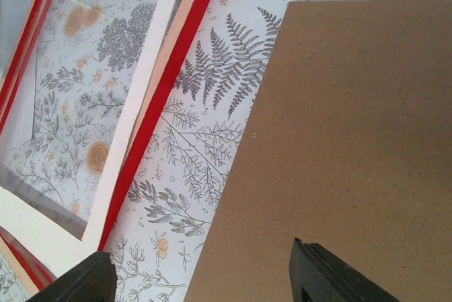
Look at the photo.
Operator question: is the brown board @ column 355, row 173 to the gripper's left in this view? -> no
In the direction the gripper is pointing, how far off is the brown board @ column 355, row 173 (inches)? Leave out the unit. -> 4.0
